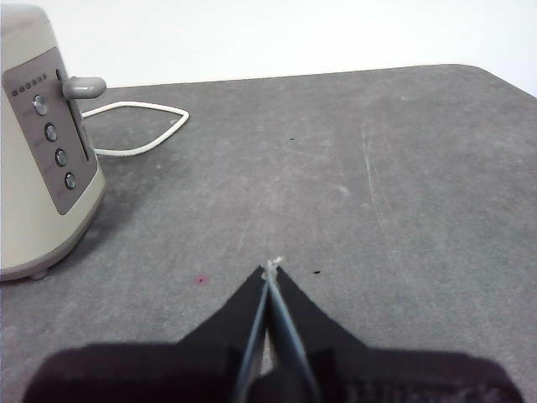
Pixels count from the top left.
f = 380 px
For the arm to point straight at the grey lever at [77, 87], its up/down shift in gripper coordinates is 4.7 cm up.
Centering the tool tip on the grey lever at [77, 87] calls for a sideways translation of 15.2 cm to the left.
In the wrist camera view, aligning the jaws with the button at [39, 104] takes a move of 16.7 cm to the left and 3.8 cm up.
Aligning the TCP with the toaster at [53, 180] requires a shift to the left.
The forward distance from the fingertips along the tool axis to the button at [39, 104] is 16.2 cm.
